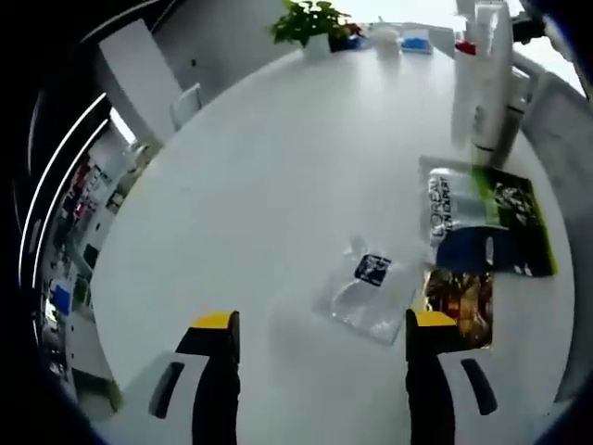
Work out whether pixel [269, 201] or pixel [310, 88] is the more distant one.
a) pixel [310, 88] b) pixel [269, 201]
a
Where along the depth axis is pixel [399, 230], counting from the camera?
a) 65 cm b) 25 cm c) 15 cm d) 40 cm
c
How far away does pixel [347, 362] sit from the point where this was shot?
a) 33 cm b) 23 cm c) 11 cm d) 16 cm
c
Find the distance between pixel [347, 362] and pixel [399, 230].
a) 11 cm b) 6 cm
a
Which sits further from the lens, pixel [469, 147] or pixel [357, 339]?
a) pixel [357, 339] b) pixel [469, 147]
b
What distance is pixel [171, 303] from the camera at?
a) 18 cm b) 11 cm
a
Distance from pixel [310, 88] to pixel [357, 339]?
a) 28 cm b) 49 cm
b
